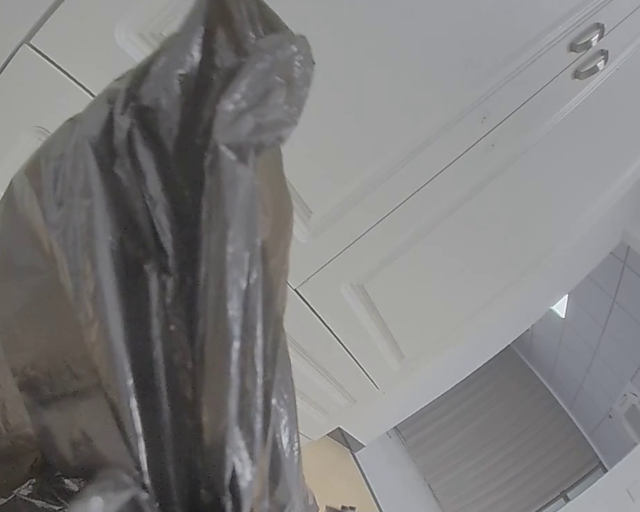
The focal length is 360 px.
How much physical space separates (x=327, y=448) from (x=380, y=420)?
495 millimetres

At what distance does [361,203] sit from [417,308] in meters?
0.25

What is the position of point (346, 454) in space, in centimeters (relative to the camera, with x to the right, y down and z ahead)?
(23.5, 122.9, 212.0)

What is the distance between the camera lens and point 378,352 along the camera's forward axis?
2.137ft

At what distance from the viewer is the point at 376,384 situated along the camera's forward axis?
2.337 feet

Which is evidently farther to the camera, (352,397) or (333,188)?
(352,397)

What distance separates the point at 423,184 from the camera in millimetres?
490

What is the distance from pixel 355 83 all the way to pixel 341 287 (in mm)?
261

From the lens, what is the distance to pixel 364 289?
1.794 ft

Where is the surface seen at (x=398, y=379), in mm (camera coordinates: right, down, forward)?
(173, 247, 746)

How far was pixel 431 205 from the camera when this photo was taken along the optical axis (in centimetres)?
51.8

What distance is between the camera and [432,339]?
28.06 inches

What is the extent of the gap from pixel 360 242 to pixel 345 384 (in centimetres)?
29.9

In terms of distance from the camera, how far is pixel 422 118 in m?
0.44

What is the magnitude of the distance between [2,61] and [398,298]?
580 mm

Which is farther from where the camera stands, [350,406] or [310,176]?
[350,406]

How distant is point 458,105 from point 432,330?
40.0cm

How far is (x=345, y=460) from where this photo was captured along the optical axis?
6.608ft

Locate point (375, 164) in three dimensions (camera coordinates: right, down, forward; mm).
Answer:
(66, -106, 441)

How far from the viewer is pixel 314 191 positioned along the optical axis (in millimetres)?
420

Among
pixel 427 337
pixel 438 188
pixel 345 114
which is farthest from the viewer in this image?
pixel 427 337

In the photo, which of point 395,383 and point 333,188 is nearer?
point 333,188

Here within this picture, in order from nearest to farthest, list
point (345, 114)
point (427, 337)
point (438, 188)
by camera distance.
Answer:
point (345, 114) → point (438, 188) → point (427, 337)
